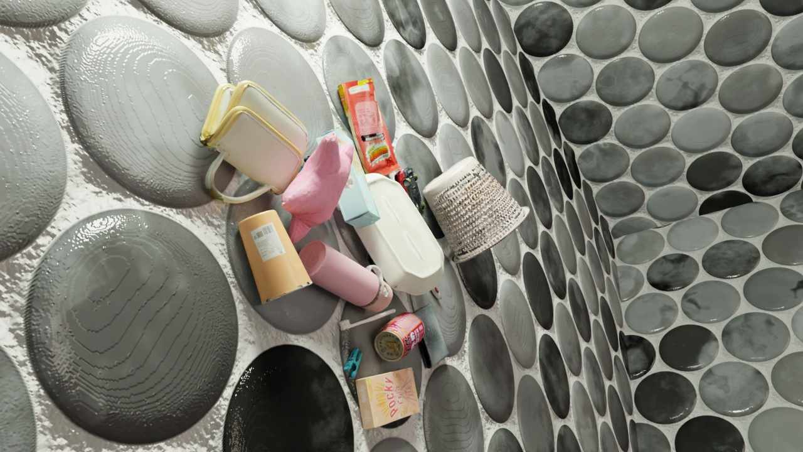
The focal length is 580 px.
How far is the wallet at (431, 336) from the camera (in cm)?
122.8
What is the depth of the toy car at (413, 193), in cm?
129.9
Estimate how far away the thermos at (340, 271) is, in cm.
99.2
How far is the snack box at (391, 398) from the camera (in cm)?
102.9
